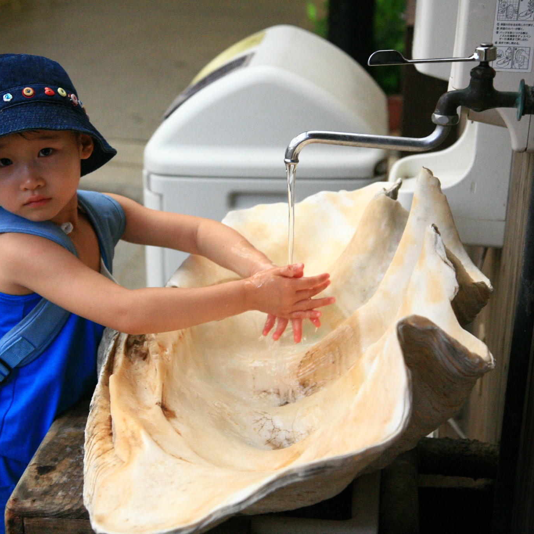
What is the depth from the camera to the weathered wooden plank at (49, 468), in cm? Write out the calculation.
Edge pixels: (85, 397), (88, 532)
Physical size parallel to the image plane ≈ 19.3 cm
Apparent size = sqrt((88 - 85)^2 + (532 - 397)^2) = 135 px
Focal length ≈ 730 px
Depth = focal length * physical size / apparent size = 730 * 19.3 / 135 = 104.4 cm
